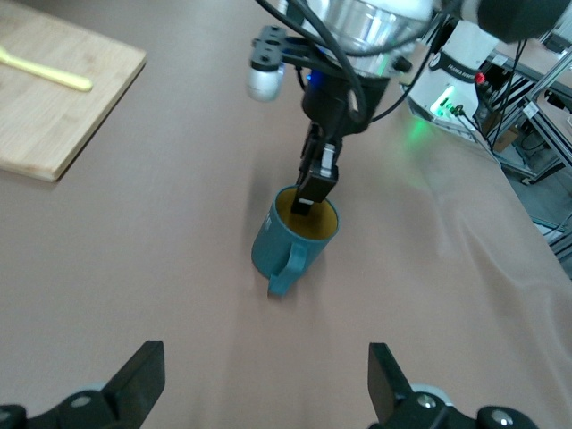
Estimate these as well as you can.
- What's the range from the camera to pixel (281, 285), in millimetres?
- 387 millimetres
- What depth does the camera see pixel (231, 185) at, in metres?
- 0.506 metres
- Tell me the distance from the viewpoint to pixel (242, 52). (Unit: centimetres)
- 79.8 centimetres
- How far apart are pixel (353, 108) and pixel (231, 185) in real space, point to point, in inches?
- 10.0 inches
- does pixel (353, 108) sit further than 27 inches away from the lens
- no
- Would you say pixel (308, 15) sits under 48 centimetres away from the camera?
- yes
